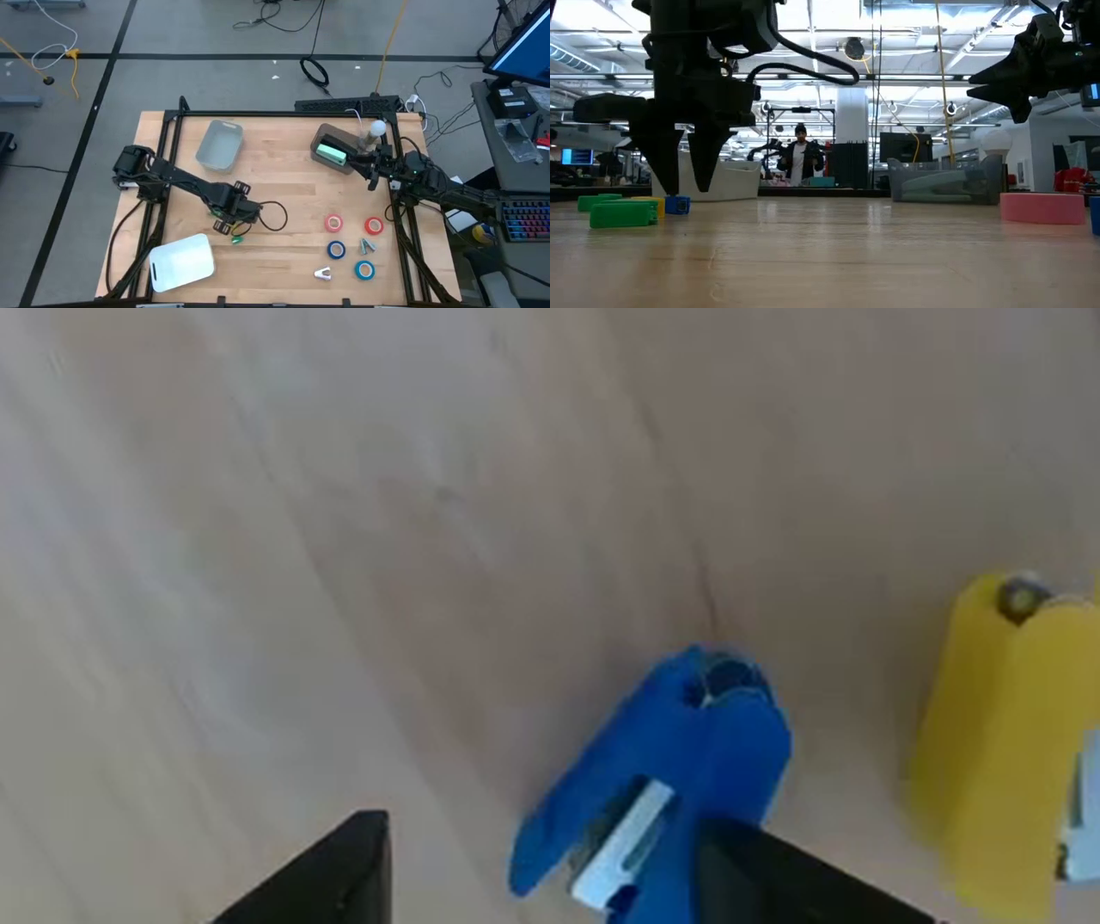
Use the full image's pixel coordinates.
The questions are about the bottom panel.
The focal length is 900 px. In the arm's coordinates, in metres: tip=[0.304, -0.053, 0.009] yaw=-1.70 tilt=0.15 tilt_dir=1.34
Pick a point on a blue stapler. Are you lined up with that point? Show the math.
Blue stapler: at (654, 812)
Going straight down, the gripper lands at: (539, 802)
Gap right in the image ≈ 0.014 m
Gap up in the image ≈ 0.003 m
Image right, in the arm's axes = (cos(yaw), sin(yaw)) = (cos(-1.70), sin(-1.70)) = (-0.129, -0.992)
Image up, in the arm's axes = (-sin(yaw), cos(yaw)) = (0.992, -0.129)
Move = gap right × image right + gap up × image up = 0.014 × (-0.129, -0.992) + 0.003 × (0.992, -0.129) = (0.001, -0.014) m
Goal = tip + move = (0.304, -0.053) + (0.001, -0.014) = (0.305, -0.067) m
Length of the move = √(0.001² + (-0.014)²) = 0.014 m
Lined up (within 0.02 m)? 0.014 < 0.02, so yes
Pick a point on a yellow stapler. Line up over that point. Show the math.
Yellow stapler: at (1043, 747)
Going straight down, the gripper lands at: (539, 802)
Gap right in the image ≈ 0.055 m
Gap up in the image ≈ 0.015 m
Image right, in the arm's axes = (cos(yaw), sin(yaw)) = (cos(-1.70), sin(-1.70)) = (-0.129, -0.992)
Image up, in the arm's axes = (-sin(yaw), cos(yaw)) = (0.992, -0.129)
Move = gap right × image right + gap up × image up = 0.055 × (-0.129, -0.992) + 0.015 × (0.992, -0.129) = (0.008, -0.056) m
Goal = tip + move = (0.304, -0.053) + (0.008, -0.056) = (0.312, -0.109) m
Length of the move = √(0.008² + (-0.056)²) = 0.057 m
Lined up before the move (within 0.02 m)? 0.057 ≥ 0.02, so no
